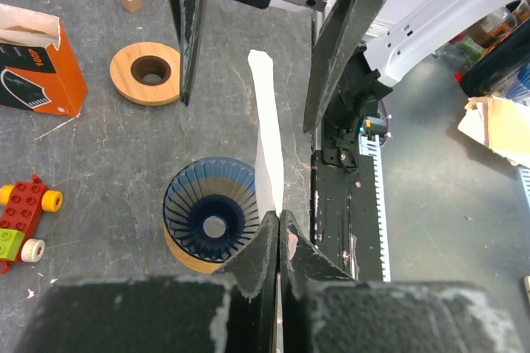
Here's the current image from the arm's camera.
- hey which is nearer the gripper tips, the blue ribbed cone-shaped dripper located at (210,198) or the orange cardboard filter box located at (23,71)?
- The blue ribbed cone-shaped dripper.
